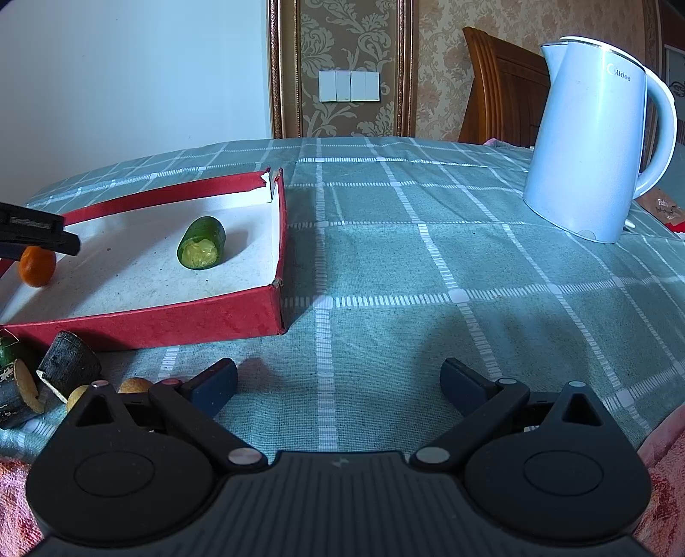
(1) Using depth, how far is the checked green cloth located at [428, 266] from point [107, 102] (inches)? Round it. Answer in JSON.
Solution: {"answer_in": 37}
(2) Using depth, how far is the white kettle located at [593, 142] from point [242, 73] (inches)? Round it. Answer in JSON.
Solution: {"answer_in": 33}
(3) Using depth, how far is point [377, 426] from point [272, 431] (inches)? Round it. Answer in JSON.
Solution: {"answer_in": 2}
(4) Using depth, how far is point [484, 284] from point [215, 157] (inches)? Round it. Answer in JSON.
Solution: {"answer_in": 18}
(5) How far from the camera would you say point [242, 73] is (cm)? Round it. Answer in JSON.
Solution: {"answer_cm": 71}
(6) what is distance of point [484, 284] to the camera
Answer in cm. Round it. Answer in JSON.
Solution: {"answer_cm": 22}
